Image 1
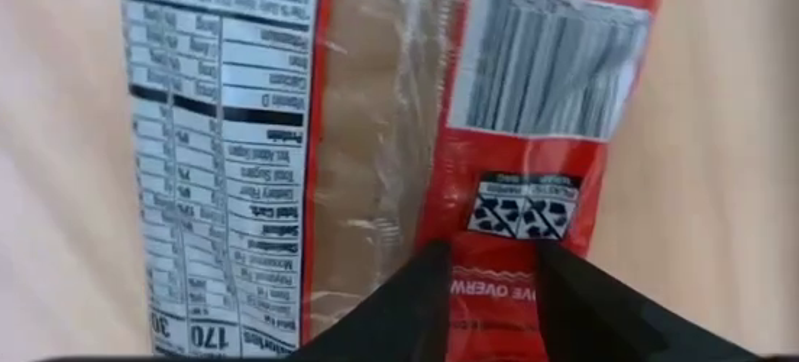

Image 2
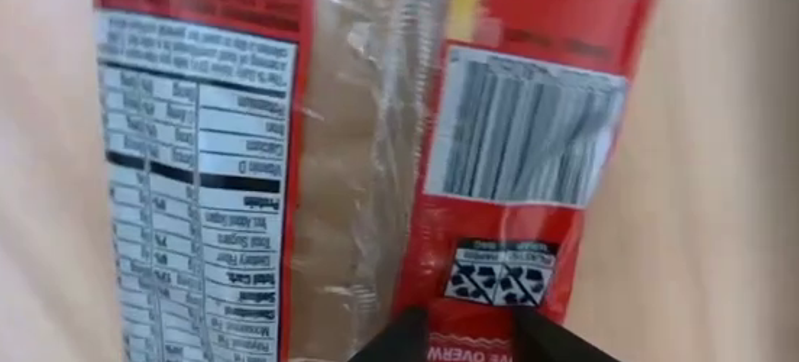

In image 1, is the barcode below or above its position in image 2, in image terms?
Above.
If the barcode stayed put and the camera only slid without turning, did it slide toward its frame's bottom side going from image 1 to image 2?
No.
